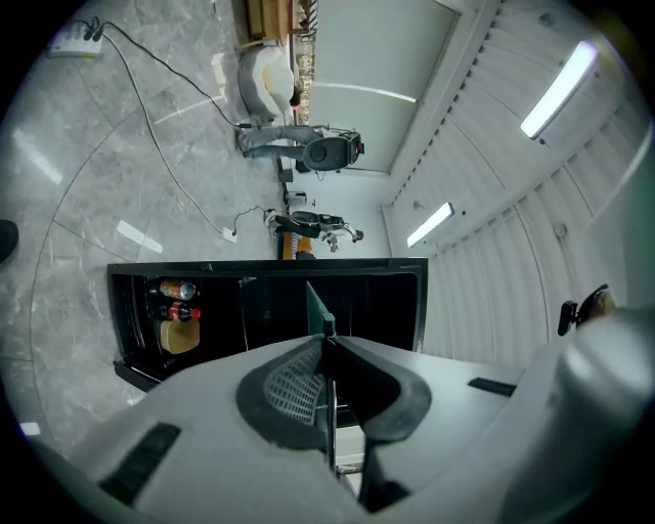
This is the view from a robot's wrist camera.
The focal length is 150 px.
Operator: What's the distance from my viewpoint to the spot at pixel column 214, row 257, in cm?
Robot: 101.8
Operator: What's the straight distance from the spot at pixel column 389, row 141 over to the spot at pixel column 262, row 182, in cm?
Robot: 255.4
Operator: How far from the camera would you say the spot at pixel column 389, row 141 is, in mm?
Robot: 2507
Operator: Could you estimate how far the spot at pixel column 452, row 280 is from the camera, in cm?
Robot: 199.4
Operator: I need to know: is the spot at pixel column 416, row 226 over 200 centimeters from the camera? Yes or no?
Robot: Yes
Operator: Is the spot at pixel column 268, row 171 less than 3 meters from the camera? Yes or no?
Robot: Yes
